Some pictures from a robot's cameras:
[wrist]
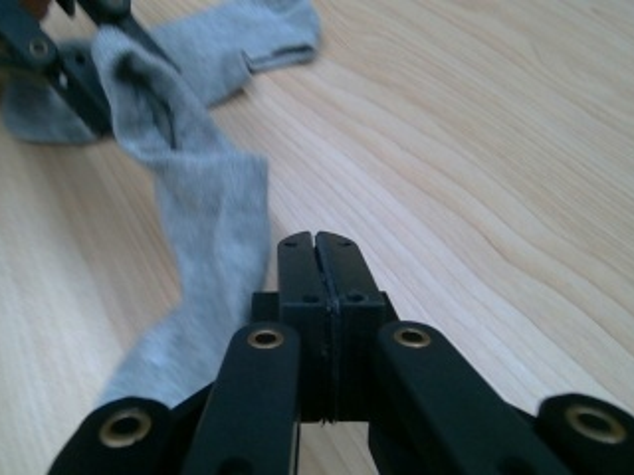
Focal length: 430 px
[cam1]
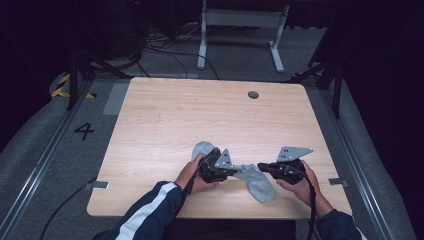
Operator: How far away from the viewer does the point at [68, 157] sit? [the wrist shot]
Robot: ~19.7cm.
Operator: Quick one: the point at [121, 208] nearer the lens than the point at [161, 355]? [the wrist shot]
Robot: No.
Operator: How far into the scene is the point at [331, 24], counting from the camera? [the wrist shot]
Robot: ~26.9cm.
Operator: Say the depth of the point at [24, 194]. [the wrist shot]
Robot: ~18.3cm.
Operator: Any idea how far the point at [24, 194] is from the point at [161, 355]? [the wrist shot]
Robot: ~10.7cm.
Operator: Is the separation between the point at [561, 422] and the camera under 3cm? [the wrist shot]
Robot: No.
